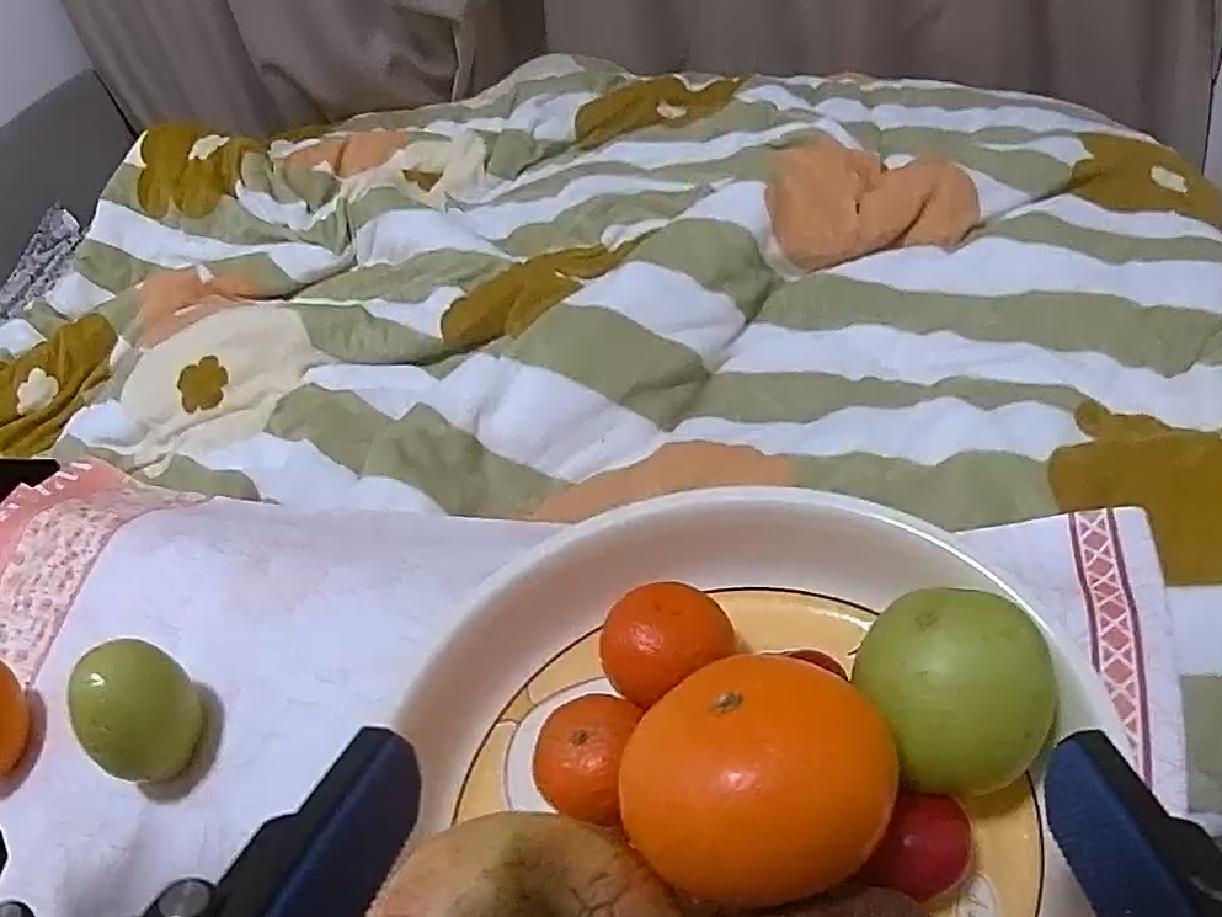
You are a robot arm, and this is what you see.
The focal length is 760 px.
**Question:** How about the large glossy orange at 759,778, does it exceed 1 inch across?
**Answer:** yes

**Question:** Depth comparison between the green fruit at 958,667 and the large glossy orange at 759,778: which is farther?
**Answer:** green fruit

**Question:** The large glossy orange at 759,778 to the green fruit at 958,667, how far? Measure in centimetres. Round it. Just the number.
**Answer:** 5

